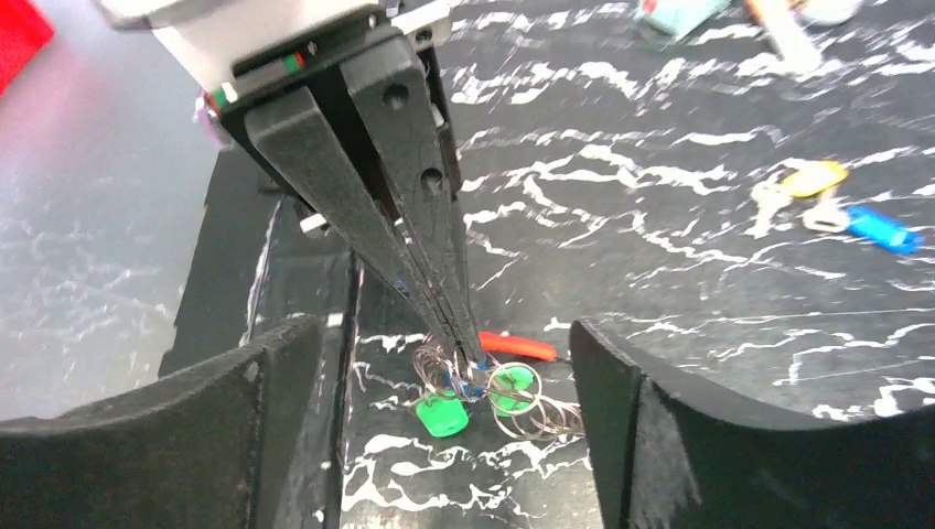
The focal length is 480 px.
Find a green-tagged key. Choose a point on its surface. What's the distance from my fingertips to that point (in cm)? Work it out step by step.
Where the fingertips would meet: at (443, 326), depth ~ 14.9 cm
Green-tagged key: at (439, 412), depth ~ 27.0 cm
Ahead = object depth - fingertip depth = 27.0 - 14.9 = 12.1 cm
Right of the fingertips ~ -0.8 cm
Down from the fingertips ~ 6.3 cm
Distance = sqrt(ahead**2 + right**2 + down**2) = sqrt(12.1**2 + (-0.8)**2 + 6.3**2) = 13.7 cm
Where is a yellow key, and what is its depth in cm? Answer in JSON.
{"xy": [819, 175], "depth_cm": 35.8}
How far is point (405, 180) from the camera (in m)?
0.161
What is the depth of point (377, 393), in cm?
29.4
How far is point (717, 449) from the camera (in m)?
0.065
